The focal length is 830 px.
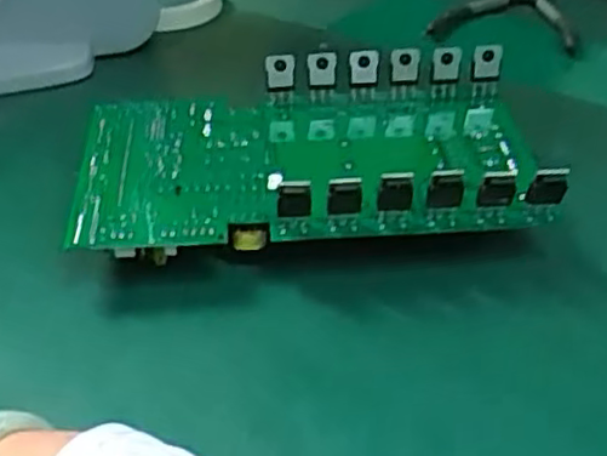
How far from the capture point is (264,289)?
1.299 feet

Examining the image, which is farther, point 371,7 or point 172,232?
point 371,7

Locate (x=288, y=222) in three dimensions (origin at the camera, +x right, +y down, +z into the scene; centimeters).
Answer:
(-0.7, -0.3, 38.7)

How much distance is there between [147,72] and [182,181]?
0.782ft

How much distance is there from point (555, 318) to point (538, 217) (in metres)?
0.050

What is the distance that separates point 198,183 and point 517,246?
0.157 metres

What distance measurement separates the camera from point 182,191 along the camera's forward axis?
0.409 m

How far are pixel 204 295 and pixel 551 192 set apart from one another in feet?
0.557

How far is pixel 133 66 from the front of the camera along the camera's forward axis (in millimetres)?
626

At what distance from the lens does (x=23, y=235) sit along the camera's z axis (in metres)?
0.444

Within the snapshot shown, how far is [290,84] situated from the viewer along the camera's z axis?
1.551ft

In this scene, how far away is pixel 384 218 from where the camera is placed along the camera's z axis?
38.6cm

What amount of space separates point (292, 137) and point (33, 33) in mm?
225

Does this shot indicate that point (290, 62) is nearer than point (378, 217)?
No

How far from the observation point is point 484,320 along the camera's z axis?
0.368 m

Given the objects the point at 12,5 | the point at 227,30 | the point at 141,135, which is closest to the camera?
the point at 141,135

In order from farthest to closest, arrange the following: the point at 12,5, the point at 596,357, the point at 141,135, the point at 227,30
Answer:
the point at 227,30 → the point at 12,5 → the point at 141,135 → the point at 596,357

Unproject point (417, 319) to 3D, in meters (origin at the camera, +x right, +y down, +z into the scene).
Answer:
(0.051, 0.041, 0.374)

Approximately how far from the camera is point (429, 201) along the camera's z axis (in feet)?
1.269

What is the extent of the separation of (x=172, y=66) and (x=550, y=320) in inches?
14.81

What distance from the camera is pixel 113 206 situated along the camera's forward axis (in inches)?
15.77

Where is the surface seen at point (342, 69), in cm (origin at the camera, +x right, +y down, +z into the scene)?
(2.1, -8.8, 46.3)

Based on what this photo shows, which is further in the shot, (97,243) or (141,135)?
(141,135)
